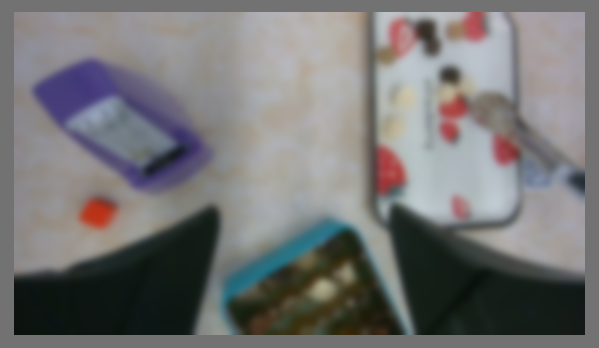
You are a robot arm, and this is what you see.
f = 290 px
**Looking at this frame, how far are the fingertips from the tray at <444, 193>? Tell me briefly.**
Distance from the claw tips to the tray at <444, 193> is estimated at 370 mm.

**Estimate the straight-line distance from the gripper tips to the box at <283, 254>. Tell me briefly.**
The box at <283, 254> is located 216 mm from the end effector's fingertips.

